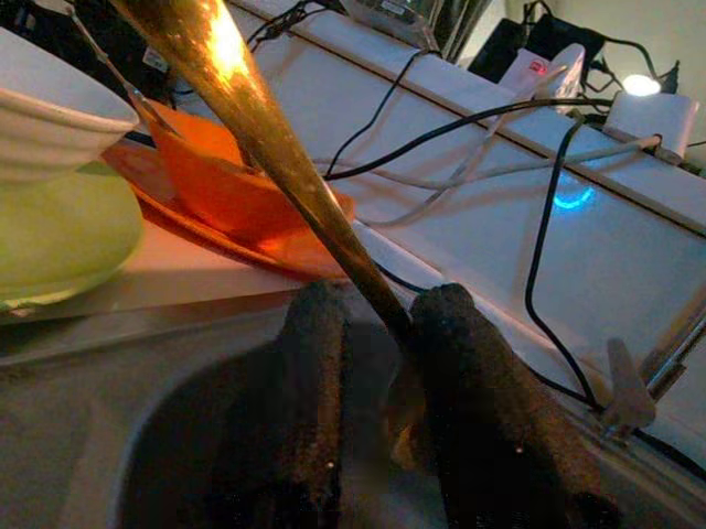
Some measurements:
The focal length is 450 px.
### Could you tell me how far apart the long golden utensil handle seen at 265,132 and the spot at pixel 167,402 really are? A rough figure will do.
Taking depth into account, the long golden utensil handle seen at 265,132 and the spot at pixel 167,402 are 132 mm apart.

### Please compute the straight-line distance between the spot at pixel 688,481 and the spot at pixel 185,359. A rough figure will do.
The Euclidean distance from the spot at pixel 688,481 to the spot at pixel 185,359 measures 453 mm.

### Which one is closer to the lens, the spot at pixel 185,359 or the spot at pixel 472,398, in this image?
Out of the spot at pixel 185,359 and the spot at pixel 472,398, closest to the camera is the spot at pixel 472,398.

### The long golden utensil handle seen at 265,132 or the spot at pixel 167,402: which one is farther away from the camera?
Between the long golden utensil handle seen at 265,132 and the spot at pixel 167,402, the greater distance from the camera belongs to the spot at pixel 167,402.

### What's the depth of the spot at pixel 688,481 in this frame? A rough figure will do.
The spot at pixel 688,481 lies at roughly 394 mm from the camera.

### Could you check which is nearer to the camera, the spot at pixel 121,289 or the spot at pixel 276,40?
For the spot at pixel 121,289 versus the spot at pixel 276,40, closer to the camera is the spot at pixel 121,289.

### camera to the spot at pixel 277,214 distance pls
A rough figure will do.
The spot at pixel 277,214 sits 319 mm from the camera.

### What's the spatial distance between the spot at pixel 276,40 and the spot at pixel 121,289? A rough figure will do.
The 3D distance between the spot at pixel 276,40 and the spot at pixel 121,289 comes to 480 mm.

